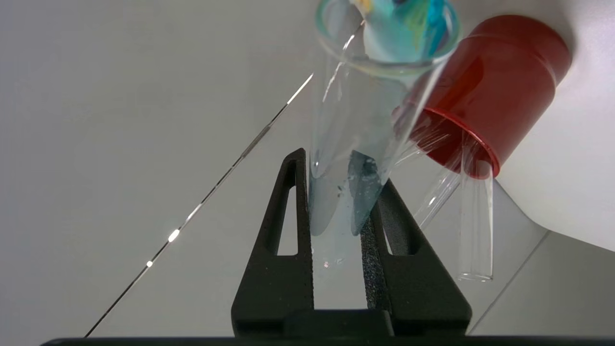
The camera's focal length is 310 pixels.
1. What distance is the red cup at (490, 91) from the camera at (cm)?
Roughly 18.9 centimeters
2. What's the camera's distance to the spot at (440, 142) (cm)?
Roughly 24.0 centimeters
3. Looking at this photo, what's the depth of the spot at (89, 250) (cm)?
Roughly 31.1 centimeters
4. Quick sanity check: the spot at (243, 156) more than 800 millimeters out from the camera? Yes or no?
No
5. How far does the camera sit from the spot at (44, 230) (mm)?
Roughly 298 millimeters
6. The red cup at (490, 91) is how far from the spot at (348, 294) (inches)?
Roughly 11.8 inches
